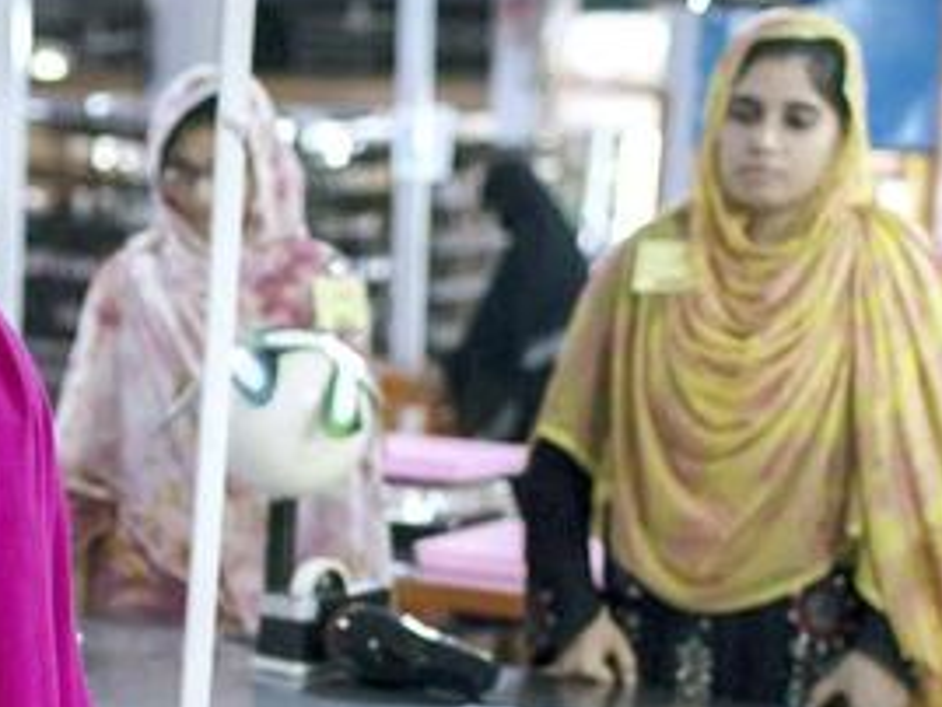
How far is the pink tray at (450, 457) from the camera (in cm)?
521.1
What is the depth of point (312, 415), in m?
2.797
